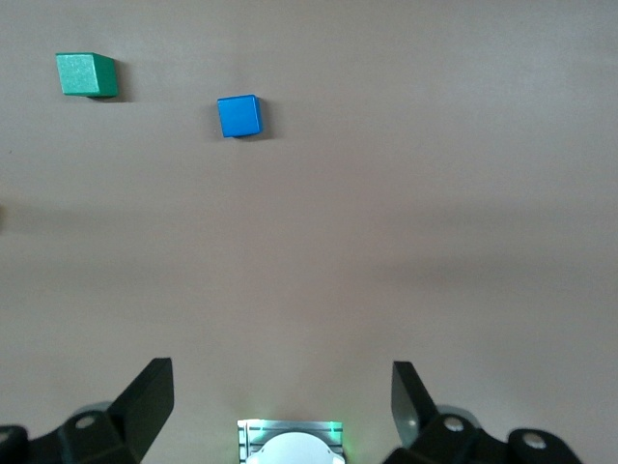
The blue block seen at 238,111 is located 40.1 cm from the end effector's fingertips.
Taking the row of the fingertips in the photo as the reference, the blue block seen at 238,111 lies above it.
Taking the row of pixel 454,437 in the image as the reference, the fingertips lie above it.
